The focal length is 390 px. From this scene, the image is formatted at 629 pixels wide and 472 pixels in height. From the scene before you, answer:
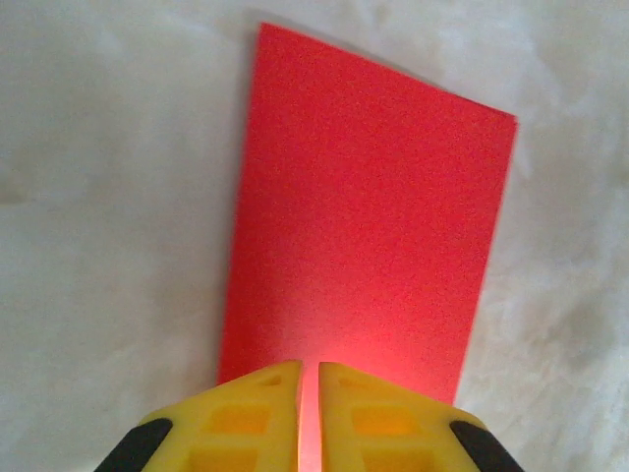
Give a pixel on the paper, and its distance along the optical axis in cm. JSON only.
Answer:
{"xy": [373, 217], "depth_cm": 10.8}

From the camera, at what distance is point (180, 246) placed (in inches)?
3.25

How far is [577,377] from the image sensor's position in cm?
20.3

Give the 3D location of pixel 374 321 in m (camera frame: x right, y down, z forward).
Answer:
(0.020, 0.025, 0.116)

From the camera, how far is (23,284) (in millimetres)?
70

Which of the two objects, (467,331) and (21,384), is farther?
(467,331)

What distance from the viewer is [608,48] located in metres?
0.15

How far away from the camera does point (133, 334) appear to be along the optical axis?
8.2 centimetres

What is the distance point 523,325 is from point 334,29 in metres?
0.14

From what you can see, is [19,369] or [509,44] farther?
[509,44]

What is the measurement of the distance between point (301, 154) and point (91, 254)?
50mm

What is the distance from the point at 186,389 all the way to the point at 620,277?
22.6 cm

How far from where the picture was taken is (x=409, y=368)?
0.13 meters

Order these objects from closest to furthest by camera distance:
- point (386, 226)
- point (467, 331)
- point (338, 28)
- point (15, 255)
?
point (15, 255) → point (338, 28) → point (386, 226) → point (467, 331)

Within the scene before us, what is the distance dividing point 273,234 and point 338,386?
38 millimetres

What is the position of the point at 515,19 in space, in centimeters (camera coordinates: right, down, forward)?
(6.5, -6.9, 11.9)

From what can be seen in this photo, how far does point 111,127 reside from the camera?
0.234ft

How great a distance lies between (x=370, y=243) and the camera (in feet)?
0.36
